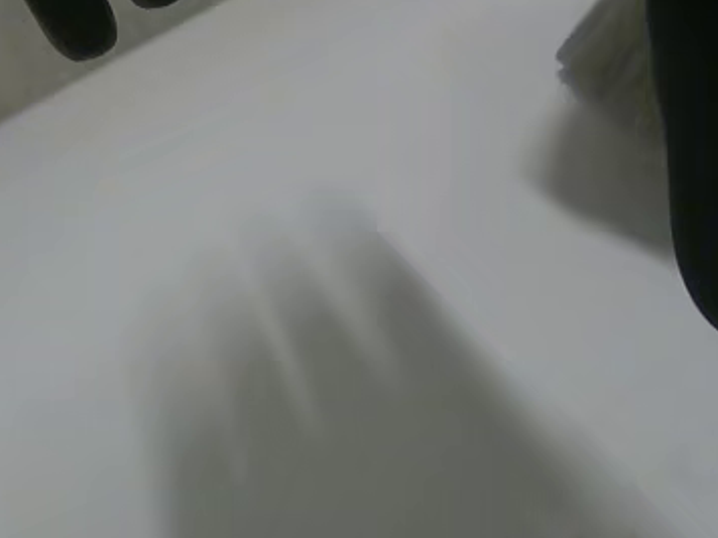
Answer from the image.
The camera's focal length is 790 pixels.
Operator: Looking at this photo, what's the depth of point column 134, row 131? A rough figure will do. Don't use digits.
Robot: Nineteen inches.
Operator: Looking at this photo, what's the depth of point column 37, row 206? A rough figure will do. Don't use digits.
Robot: Eighteen inches.
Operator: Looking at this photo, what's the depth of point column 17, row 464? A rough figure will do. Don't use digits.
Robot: Eleven inches.
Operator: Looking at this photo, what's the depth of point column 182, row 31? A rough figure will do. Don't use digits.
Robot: Twenty-four inches.
